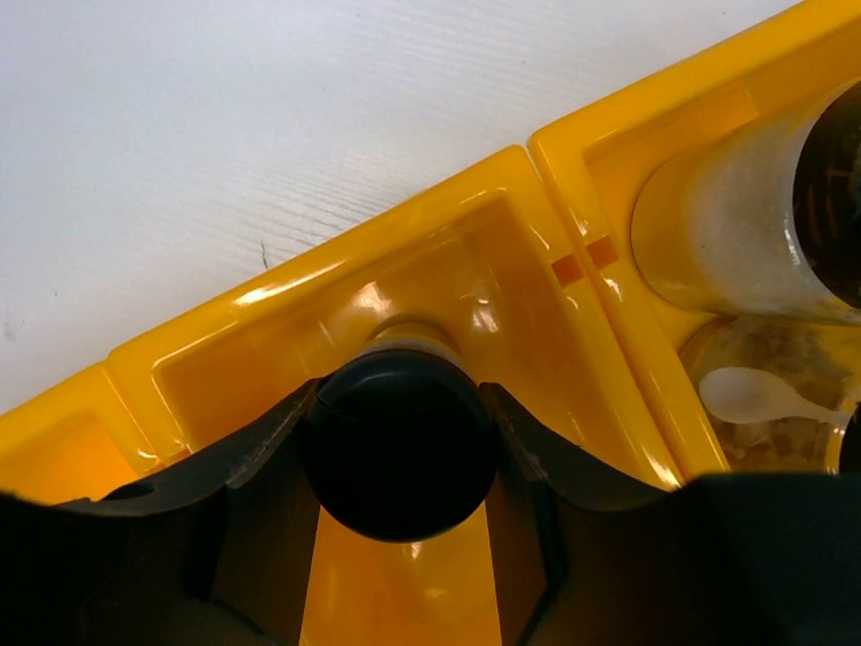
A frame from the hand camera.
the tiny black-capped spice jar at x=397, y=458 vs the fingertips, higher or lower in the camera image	lower
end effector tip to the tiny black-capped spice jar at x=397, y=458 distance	0.044 meters
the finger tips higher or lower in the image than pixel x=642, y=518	higher
